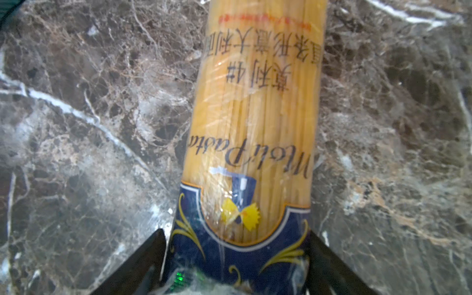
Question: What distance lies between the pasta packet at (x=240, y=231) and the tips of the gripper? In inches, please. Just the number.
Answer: 1.5

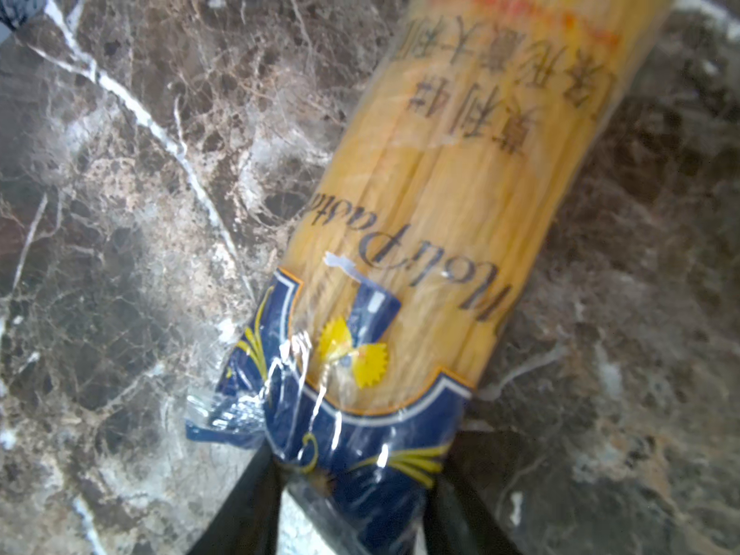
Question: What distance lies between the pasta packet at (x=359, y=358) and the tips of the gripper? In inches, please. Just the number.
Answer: 1.7

